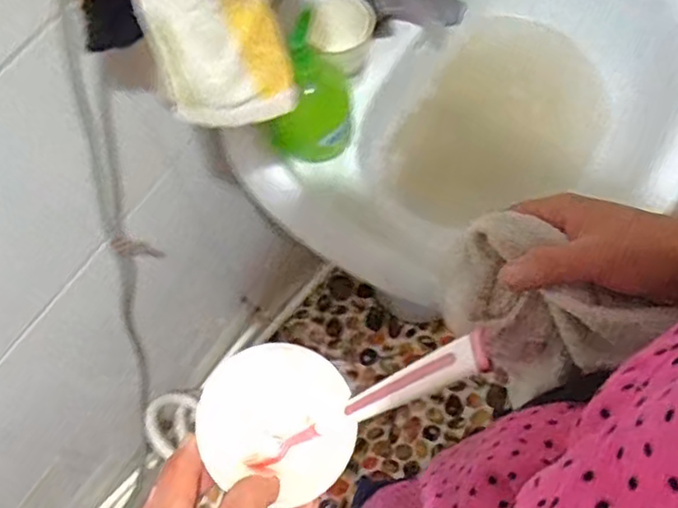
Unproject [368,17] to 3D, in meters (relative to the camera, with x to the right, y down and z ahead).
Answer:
(0.030, -0.243, 0.672)

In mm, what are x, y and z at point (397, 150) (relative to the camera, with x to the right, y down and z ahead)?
(79, -138, 874)

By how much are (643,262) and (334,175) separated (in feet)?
1.234

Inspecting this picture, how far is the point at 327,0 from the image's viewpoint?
669mm

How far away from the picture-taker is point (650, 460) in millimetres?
200

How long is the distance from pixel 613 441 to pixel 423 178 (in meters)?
0.699

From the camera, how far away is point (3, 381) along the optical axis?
2.975ft

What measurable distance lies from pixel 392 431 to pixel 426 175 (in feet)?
2.131

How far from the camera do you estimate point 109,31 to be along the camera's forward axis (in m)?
0.453

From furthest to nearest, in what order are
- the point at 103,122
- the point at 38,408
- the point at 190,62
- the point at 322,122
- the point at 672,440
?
the point at 38,408, the point at 322,122, the point at 103,122, the point at 190,62, the point at 672,440

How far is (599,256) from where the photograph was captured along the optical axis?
36.7 centimetres

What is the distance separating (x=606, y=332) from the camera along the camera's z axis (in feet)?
1.231

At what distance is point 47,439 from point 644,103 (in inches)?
37.74

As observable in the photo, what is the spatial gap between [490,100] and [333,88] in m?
0.279

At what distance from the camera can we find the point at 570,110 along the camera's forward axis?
0.885m

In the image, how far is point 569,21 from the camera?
0.843 metres

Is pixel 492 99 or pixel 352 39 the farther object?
pixel 492 99

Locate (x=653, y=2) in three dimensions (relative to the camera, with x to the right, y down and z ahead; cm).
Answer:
(39.8, -31.9, 82.6)

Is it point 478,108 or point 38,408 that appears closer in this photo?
point 478,108

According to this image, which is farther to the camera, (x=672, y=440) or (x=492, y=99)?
(x=492, y=99)

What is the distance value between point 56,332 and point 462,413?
0.809m

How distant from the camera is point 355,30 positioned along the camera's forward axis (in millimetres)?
683

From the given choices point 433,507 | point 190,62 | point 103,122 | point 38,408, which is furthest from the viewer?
point 38,408
